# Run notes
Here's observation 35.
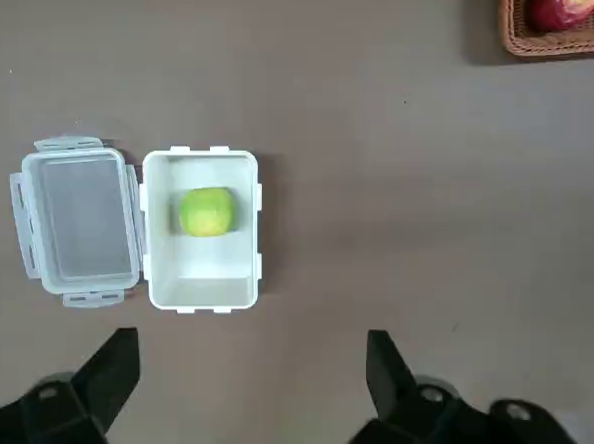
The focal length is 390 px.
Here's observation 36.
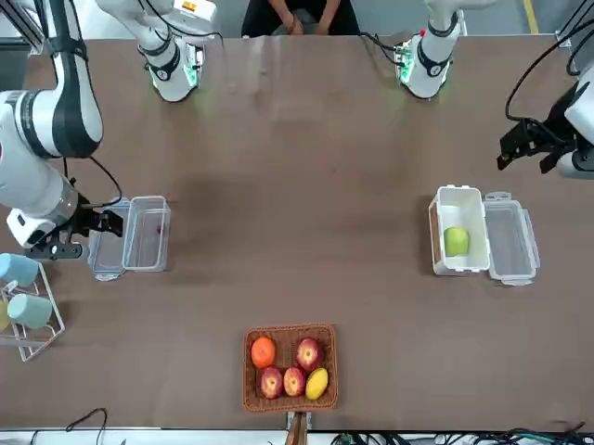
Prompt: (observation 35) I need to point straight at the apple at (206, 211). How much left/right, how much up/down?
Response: left by 0.091 m, up by 0.002 m

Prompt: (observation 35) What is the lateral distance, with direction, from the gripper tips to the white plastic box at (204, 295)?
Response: left by 0.105 m

